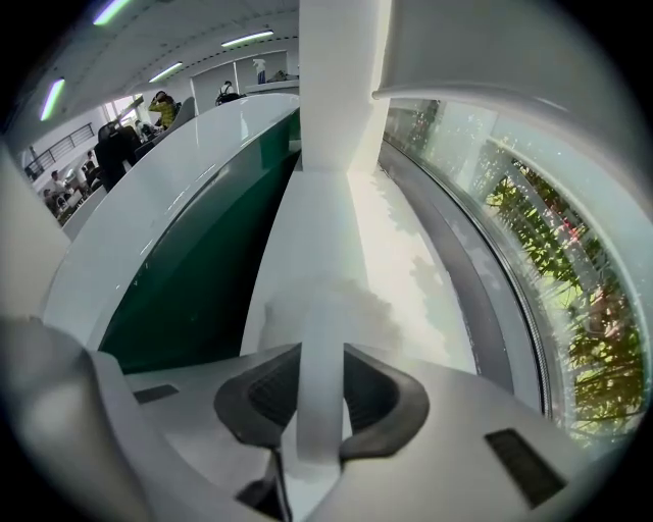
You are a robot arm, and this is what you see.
Pixel (x=250, y=363) is at a depth of 6.7 centimetres.
Depth-wise, of pixel (x=257, y=360) and pixel (x=311, y=158), the nearer is pixel (x=257, y=360).
The distance from the camera to pixel (x=347, y=155) comes out to 32.2 centimetres.
From the viewpoint of this photo, pixel (x=354, y=143) is 29.9 centimetres away.
Pixel (x=339, y=175) has a depth from the camera of 34.4 centimetres.
Pixel (x=257, y=360) lies at a distance from pixel (x=302, y=171) of about 40.1 centimetres.
